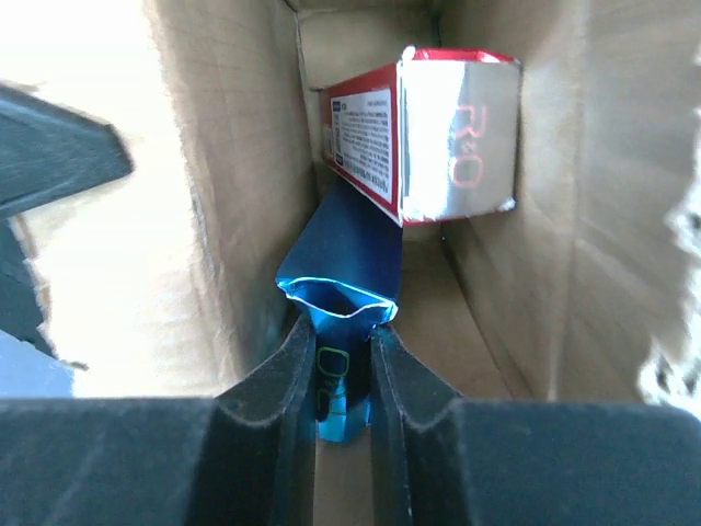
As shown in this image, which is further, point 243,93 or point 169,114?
point 243,93

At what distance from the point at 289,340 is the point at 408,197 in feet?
0.188

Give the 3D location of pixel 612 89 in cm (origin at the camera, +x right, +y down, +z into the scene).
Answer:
(5.4, -3.7, 8.8)

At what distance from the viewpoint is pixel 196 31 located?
11.8 centimetres

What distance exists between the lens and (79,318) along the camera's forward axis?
12.1 centimetres

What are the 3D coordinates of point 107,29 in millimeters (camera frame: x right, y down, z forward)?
(-55, -54, 97)

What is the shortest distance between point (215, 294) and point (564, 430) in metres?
0.107

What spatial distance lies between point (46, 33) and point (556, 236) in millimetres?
134

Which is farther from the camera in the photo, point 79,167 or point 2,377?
point 2,377

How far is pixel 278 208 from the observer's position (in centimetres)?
19.5

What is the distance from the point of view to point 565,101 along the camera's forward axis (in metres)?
0.106

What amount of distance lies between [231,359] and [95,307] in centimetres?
4.1

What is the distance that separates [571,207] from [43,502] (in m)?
0.115

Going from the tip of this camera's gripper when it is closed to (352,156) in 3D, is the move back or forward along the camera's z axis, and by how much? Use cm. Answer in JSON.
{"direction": "forward", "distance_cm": 4.8}

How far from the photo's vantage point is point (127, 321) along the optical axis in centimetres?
12.3

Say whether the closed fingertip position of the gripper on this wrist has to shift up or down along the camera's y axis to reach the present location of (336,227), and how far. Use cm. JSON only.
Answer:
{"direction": "up", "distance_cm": 3.5}

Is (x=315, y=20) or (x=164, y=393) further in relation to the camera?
(x=315, y=20)

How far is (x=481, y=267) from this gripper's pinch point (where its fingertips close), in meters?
0.073

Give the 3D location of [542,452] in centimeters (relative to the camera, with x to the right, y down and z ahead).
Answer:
(1.4, 1.3, 3.1)

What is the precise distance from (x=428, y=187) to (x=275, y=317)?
0.078 meters

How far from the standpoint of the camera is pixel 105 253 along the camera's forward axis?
0.116 meters

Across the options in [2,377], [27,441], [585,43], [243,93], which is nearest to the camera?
[27,441]

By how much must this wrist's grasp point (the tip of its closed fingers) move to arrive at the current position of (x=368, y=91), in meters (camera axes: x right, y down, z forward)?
(0.008, -0.084, 0.008)

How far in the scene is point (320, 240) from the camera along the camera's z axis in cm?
15.2

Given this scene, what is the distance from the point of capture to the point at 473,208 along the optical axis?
14.1 cm

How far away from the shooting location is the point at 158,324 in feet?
0.406

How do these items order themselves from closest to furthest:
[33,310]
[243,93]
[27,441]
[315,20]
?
1. [27,441]
2. [243,93]
3. [315,20]
4. [33,310]
